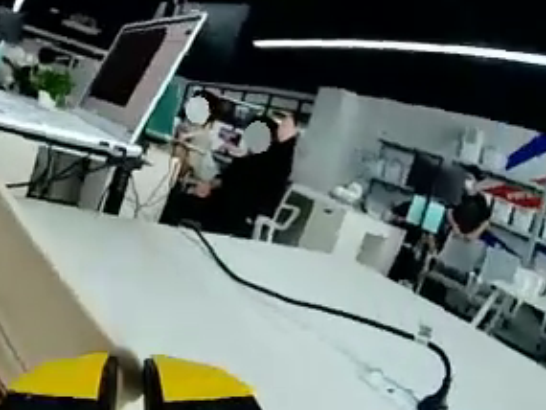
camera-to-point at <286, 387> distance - 13 inches
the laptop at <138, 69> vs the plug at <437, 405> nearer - the plug
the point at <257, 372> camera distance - 13 inches
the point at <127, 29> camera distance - 31 inches
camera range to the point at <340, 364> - 17 inches
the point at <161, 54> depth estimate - 25 inches
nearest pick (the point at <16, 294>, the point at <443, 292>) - the point at <16, 294>
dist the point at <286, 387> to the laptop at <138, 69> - 23 inches
